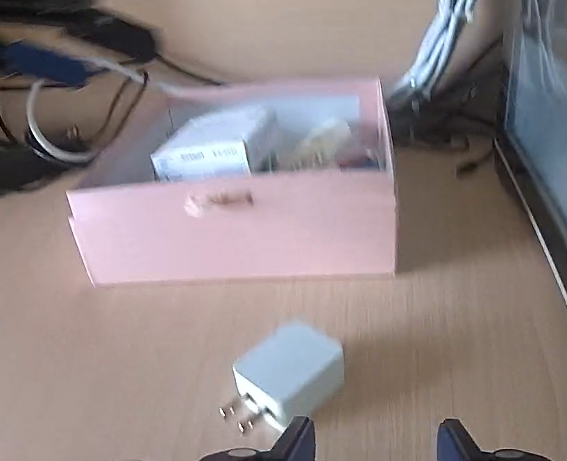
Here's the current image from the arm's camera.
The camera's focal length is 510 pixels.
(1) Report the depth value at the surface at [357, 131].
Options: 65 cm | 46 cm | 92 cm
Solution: 46 cm
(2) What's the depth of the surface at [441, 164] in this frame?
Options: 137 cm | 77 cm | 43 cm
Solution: 43 cm
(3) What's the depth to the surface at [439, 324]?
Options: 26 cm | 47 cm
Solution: 26 cm
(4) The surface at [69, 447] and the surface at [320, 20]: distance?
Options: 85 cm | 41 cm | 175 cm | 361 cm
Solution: 41 cm
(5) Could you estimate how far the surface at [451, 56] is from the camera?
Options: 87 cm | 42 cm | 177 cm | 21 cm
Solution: 42 cm
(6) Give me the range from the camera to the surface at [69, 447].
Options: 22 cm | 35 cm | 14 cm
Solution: 22 cm
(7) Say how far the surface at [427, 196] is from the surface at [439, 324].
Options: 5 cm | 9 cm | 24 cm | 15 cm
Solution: 15 cm
